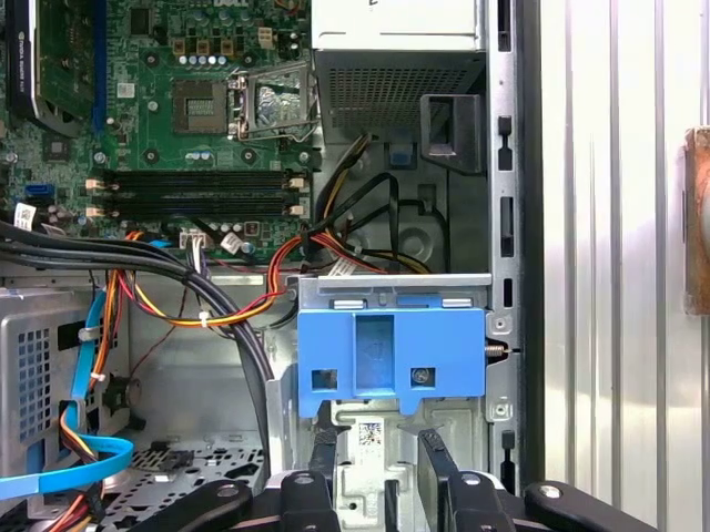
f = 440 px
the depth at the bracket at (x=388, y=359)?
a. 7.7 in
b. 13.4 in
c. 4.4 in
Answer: a
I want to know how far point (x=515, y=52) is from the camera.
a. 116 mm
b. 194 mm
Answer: b
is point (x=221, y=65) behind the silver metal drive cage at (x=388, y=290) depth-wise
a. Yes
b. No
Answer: a
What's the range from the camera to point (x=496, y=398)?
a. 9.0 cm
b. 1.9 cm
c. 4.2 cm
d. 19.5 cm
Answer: d
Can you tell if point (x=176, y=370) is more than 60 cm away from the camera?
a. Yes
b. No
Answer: b
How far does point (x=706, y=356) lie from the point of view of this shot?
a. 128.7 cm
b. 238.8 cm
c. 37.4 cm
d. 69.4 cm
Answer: c
